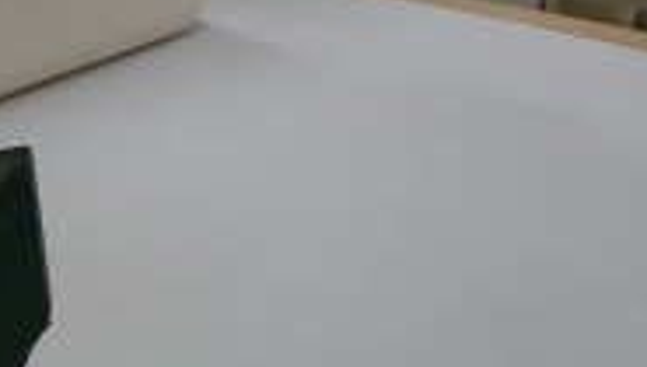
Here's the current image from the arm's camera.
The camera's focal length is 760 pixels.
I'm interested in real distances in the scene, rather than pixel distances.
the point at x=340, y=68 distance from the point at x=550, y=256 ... 19.4 cm
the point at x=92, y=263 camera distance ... 26.9 cm
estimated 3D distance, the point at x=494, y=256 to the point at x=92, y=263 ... 14.0 cm
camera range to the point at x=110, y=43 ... 42.3 cm
